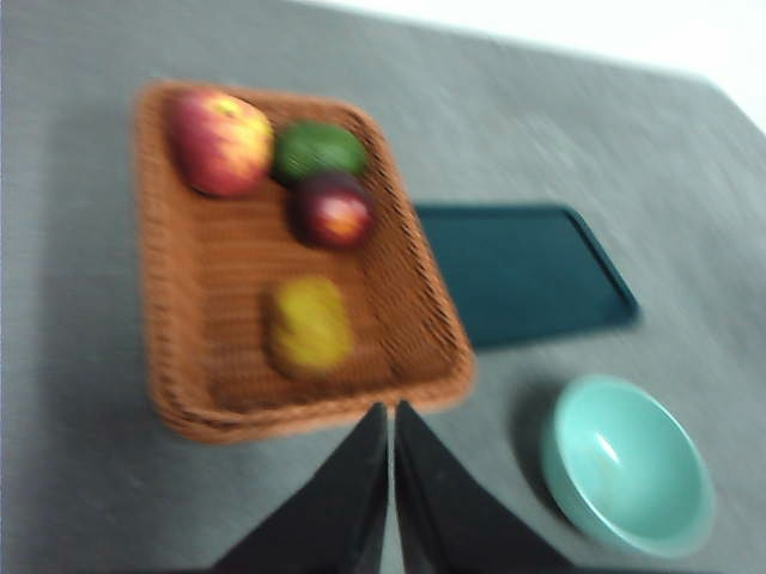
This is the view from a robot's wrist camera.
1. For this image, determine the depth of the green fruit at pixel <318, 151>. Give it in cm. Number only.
43.8
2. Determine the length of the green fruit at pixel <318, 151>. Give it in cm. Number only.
7.3
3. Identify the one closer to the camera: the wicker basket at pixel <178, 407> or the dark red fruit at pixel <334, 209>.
wicker basket
